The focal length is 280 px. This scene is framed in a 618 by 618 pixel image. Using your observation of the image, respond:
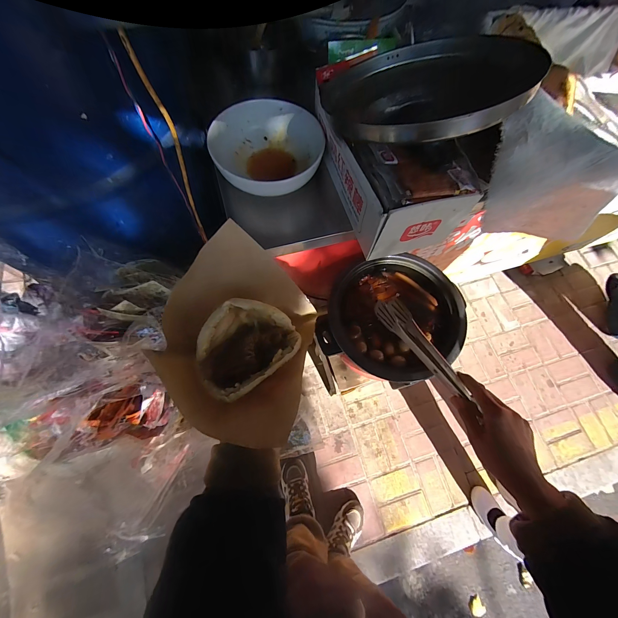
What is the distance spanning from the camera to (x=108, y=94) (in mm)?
336

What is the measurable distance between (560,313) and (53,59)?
1.943 m

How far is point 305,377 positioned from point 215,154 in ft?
3.124

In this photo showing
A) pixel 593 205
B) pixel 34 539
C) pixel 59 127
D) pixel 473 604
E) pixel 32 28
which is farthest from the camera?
pixel 473 604

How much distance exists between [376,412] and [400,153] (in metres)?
1.025

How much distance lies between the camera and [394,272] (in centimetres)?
75.3

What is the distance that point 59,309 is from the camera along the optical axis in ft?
1.905

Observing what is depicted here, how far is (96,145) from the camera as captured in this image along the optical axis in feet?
1.250

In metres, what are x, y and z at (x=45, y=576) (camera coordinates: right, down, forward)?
(-0.905, 0.918, 0.949)

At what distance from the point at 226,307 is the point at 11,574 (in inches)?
55.79

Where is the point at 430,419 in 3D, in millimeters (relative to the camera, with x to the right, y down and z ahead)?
(515, 468, 1174)

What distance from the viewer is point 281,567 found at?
293mm

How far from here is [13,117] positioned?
0.305m

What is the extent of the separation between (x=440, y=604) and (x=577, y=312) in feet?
4.832

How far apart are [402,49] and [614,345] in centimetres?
175.2

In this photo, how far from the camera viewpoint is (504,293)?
4.733 ft

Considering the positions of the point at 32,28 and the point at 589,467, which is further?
the point at 589,467

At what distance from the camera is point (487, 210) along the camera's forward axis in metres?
0.561

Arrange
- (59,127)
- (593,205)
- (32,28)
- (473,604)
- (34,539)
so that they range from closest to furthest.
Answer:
(32,28) → (59,127) → (593,205) → (34,539) → (473,604)

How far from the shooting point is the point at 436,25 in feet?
2.427

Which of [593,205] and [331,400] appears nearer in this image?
[593,205]

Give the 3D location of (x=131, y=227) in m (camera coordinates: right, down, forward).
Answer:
(-0.330, -0.151, 0.514)

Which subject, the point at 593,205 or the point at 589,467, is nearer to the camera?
the point at 593,205
